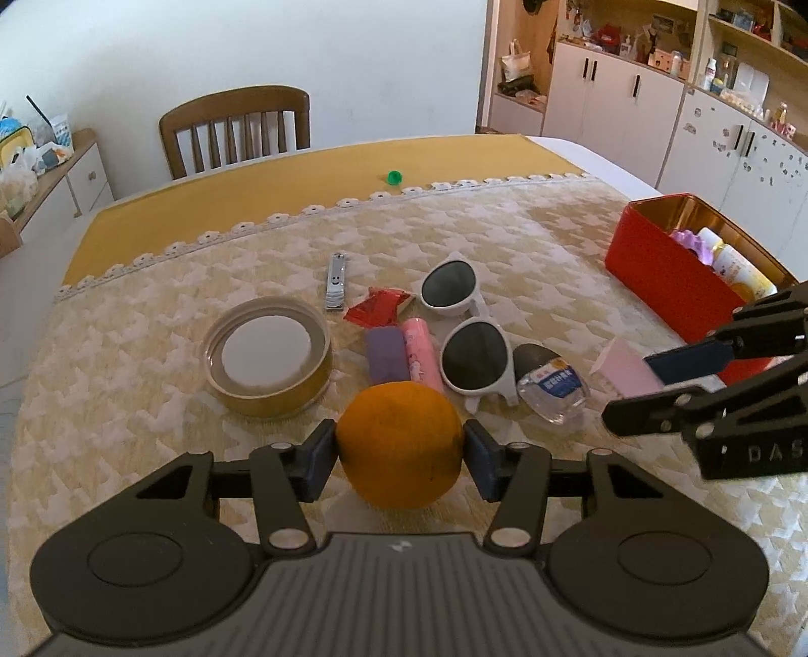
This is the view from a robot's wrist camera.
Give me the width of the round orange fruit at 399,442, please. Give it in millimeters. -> 46 mm
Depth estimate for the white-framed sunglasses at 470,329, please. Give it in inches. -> 8.6 in
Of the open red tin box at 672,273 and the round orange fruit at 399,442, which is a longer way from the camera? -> the open red tin box
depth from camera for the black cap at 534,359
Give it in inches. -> 8.3 in
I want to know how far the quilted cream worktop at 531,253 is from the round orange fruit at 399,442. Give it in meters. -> 0.240 m
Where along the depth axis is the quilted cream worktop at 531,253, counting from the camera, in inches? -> 12.1 in
